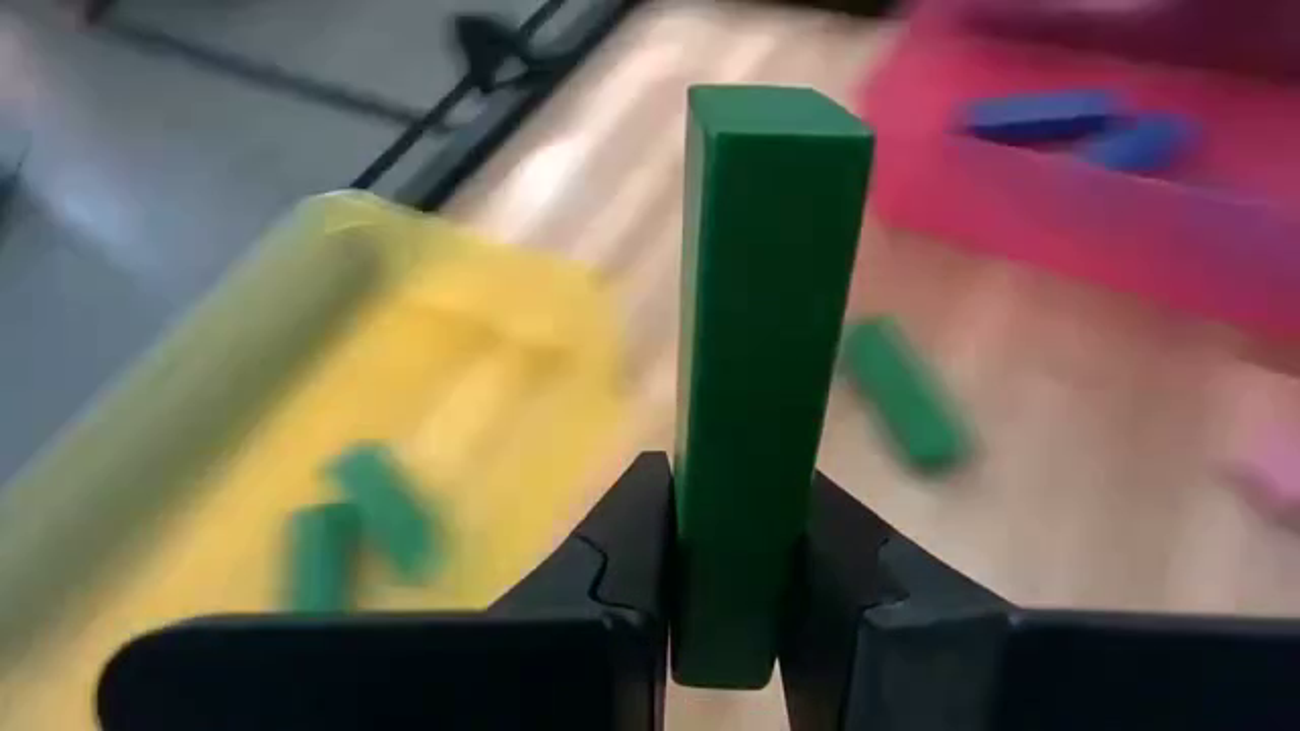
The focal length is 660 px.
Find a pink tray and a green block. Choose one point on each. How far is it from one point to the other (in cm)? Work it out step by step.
Pink tray: at (1185, 240), depth ≈ 26.0 cm
Green block: at (896, 382), depth ≈ 27.9 cm
Gap in the image plane ≈ 12.3 cm
Depth gap = 27.9 − 26.0 = 1.9 cm
Straight-line distance = √(gap in the image plane² + depth gap²) = √(12.3² + 1.9²) = 12.4 cm
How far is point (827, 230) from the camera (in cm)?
5.7
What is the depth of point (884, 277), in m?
0.33
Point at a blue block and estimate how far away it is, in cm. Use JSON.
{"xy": [1059, 114], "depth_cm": 33.8}
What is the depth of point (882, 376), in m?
0.28
